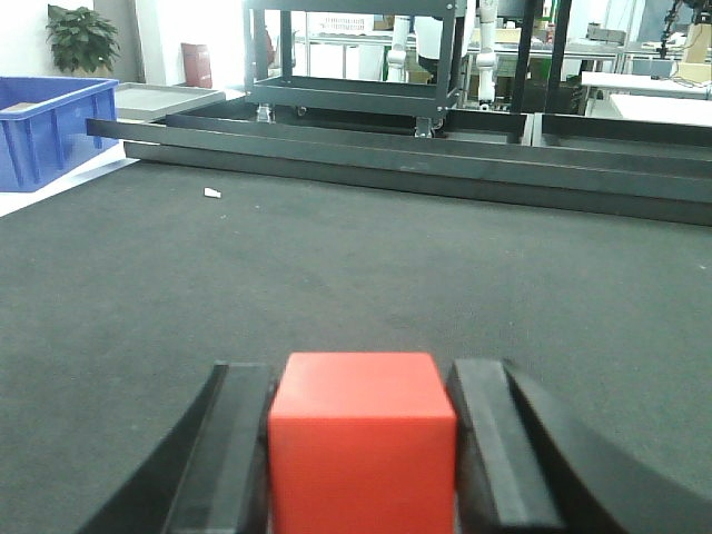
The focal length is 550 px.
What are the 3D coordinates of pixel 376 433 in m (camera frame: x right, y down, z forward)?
(0.004, 0.032, 0.096)

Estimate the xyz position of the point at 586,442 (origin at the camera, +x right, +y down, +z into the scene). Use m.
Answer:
(0.035, 0.030, 0.085)

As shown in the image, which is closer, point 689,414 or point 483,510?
point 483,510

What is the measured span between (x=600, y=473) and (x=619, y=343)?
61.1 centimetres

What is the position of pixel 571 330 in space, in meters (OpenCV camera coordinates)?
(0.251, 0.096, 0.645)

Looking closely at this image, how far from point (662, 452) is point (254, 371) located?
0.486 m

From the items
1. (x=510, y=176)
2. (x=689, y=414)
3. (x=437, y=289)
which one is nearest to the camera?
(x=689, y=414)

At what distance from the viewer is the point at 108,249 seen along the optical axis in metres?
0.819

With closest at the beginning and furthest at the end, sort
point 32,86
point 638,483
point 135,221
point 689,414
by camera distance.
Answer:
1. point 638,483
2. point 689,414
3. point 135,221
4. point 32,86

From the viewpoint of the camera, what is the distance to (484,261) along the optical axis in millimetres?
806

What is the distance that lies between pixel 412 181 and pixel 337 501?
0.997m

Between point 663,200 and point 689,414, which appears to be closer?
point 689,414

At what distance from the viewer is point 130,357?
579 millimetres

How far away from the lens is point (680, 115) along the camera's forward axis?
80.86 inches

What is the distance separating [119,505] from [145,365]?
1.738ft

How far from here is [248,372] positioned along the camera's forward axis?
107 mm

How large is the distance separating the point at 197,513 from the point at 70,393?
20.73 inches

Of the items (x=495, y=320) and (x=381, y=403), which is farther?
(x=495, y=320)

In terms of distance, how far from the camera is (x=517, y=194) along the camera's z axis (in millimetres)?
1019

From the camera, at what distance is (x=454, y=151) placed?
4.111 ft

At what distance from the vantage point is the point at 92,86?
1.349 meters

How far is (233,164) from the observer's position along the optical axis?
1176 mm

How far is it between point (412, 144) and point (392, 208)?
1.088 ft
